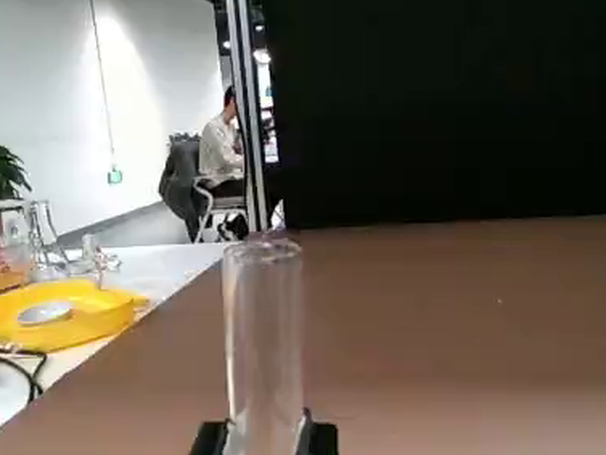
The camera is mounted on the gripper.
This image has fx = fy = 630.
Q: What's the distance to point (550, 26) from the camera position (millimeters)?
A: 1149
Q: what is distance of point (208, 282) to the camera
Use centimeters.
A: 90.9
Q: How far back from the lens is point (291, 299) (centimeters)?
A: 13.8
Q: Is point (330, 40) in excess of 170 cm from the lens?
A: nope
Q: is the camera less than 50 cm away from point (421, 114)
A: nope
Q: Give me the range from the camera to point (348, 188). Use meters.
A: 1.271
